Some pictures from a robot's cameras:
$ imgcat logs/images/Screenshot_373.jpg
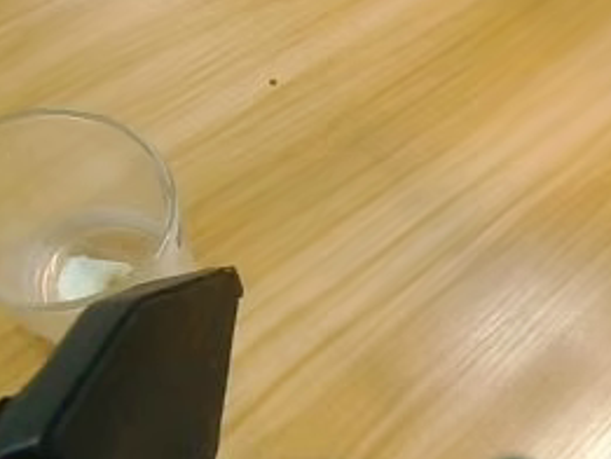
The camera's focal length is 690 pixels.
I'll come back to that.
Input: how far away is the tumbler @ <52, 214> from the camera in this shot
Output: 0.338m
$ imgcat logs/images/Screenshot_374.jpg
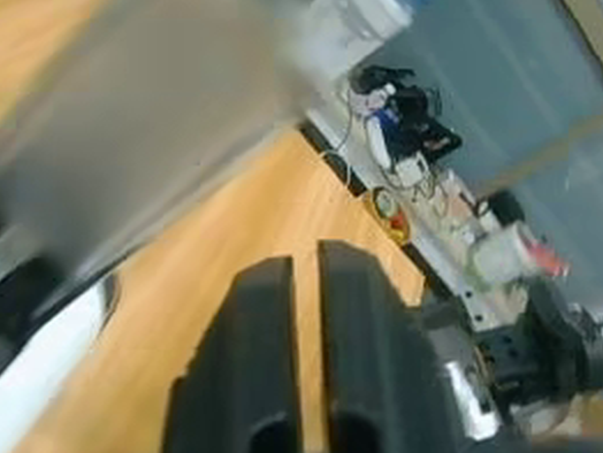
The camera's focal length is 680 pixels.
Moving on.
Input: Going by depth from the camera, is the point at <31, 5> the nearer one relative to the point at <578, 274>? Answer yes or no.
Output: Yes
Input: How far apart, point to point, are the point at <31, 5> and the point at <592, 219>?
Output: 2.410m
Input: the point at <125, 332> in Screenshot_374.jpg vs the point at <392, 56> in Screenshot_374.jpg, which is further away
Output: The point at <392, 56> in Screenshot_374.jpg
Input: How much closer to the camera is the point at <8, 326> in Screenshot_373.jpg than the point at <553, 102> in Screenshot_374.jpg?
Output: 2.215m
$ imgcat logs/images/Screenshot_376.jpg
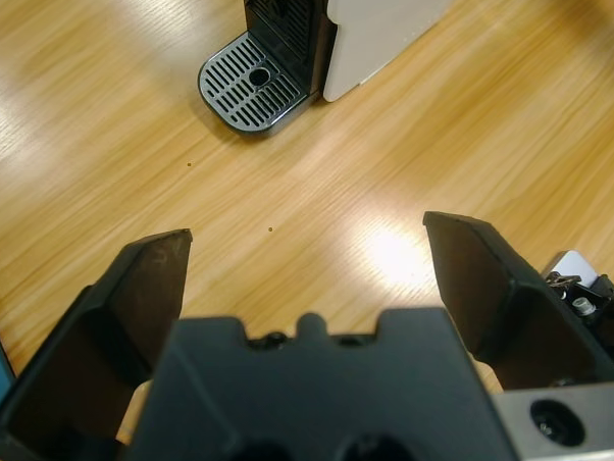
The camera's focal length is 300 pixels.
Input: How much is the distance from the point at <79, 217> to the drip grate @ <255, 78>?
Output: 0.201m
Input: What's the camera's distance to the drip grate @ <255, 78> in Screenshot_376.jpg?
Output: 0.284m
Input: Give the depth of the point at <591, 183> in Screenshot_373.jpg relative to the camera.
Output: 0.358m
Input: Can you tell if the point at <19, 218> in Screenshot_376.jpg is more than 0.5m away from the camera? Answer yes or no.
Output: No
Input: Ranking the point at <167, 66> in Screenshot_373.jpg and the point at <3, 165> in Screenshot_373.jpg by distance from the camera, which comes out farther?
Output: The point at <167, 66> in Screenshot_373.jpg
